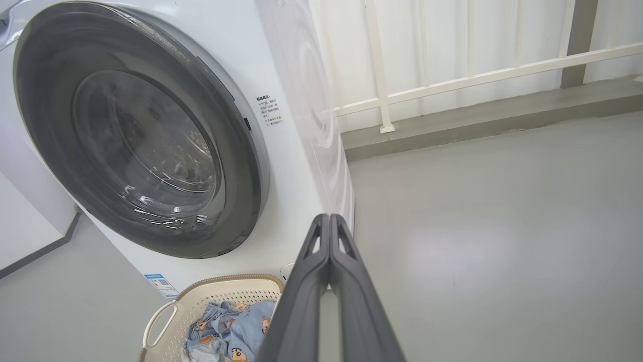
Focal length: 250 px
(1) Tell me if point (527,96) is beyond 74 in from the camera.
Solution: no
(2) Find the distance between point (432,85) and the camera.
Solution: 1090 mm
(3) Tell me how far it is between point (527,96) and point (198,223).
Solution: 1423 mm
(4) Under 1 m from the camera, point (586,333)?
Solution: yes
